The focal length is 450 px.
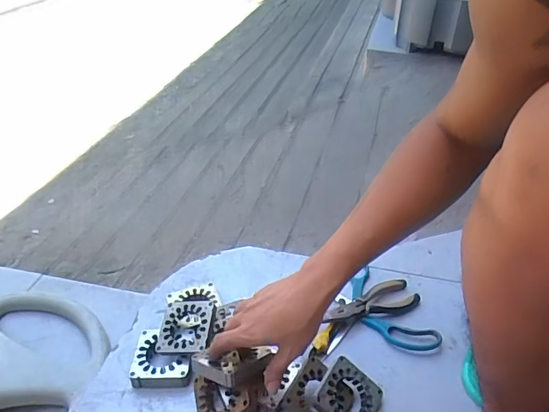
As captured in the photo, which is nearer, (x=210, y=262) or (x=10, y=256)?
(x=210, y=262)

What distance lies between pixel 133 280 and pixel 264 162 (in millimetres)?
578

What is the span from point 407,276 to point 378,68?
1.155 meters

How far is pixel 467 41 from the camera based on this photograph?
1593 millimetres

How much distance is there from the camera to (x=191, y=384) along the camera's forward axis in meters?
0.600

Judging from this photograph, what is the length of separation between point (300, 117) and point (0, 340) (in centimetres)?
120.4

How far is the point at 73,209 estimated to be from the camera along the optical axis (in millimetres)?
1749

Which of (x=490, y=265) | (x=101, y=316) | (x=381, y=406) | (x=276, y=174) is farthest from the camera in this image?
(x=276, y=174)

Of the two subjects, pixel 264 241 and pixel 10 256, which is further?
pixel 10 256

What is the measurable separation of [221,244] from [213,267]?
1.306ft

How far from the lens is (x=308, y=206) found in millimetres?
1117

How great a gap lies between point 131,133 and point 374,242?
2.147 metres

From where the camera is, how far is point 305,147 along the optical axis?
1555 mm

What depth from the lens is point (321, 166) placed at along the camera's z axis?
54.09 inches

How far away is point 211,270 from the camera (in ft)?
2.535

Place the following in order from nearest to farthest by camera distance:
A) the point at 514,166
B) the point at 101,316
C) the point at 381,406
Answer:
the point at 514,166 → the point at 381,406 → the point at 101,316

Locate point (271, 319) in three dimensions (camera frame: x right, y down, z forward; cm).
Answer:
(-0.3, 12.1, 48.0)

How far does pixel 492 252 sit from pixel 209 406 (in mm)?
448

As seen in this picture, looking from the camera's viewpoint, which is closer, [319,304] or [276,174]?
[319,304]

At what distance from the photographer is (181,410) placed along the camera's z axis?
578mm

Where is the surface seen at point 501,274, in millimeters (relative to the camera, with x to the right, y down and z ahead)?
(116, 35, 220)

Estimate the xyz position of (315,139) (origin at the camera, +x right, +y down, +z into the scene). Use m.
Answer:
(0.146, -0.236, 1.579)

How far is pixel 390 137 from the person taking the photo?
4.465 ft
